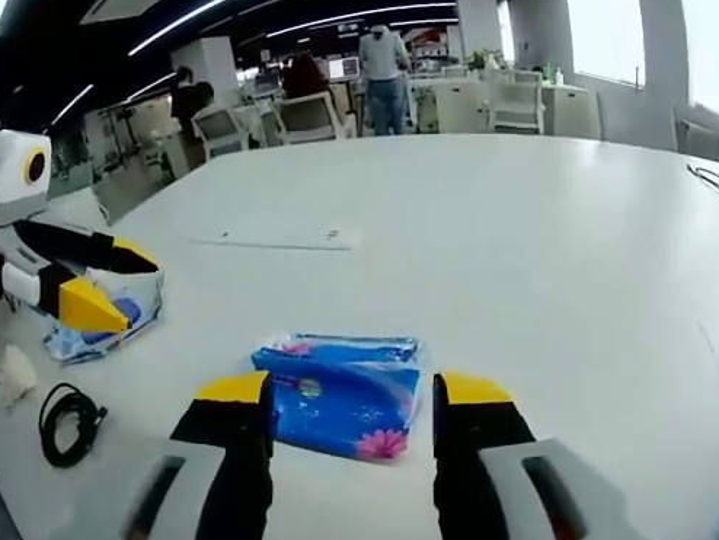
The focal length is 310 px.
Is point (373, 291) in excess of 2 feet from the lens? no
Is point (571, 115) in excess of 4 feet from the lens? yes
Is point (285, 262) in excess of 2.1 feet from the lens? no
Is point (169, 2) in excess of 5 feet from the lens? yes
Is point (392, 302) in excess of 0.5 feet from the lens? yes
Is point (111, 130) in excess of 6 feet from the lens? yes
